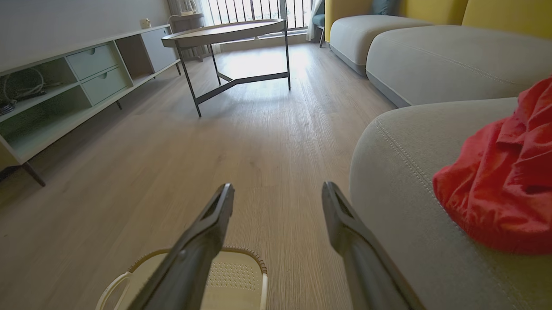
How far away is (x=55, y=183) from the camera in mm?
1034

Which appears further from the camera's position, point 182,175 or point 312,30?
point 312,30

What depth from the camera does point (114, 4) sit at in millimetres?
1963

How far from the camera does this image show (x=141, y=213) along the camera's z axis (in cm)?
79.9

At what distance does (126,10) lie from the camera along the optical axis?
210.9 cm

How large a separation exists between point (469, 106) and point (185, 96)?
1.86 metres

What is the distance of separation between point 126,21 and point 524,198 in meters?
2.90

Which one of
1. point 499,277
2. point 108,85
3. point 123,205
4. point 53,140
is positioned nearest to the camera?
point 499,277

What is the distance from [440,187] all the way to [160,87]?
2446mm

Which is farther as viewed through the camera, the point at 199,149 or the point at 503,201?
the point at 199,149

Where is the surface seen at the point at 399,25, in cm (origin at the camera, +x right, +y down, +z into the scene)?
(81.6, -85.7, 142.3)

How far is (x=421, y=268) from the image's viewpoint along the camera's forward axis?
27.3 centimetres

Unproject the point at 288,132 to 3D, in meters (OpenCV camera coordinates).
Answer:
(0.066, -0.114, 1.133)

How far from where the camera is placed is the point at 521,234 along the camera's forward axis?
172 mm

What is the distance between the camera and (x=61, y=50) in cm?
115.6

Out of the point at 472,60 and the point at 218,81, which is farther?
the point at 218,81

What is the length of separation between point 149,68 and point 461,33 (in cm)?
217.6

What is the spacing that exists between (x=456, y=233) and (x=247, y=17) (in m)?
3.64

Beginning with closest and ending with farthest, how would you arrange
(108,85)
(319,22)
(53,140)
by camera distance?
1. (53,140)
2. (108,85)
3. (319,22)

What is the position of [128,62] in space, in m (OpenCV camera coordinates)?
(-1.275, -0.803, 1.869)

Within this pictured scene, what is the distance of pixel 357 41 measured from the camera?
156.1 centimetres

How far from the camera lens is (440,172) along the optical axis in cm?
25.6

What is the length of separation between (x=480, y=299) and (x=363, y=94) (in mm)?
1369
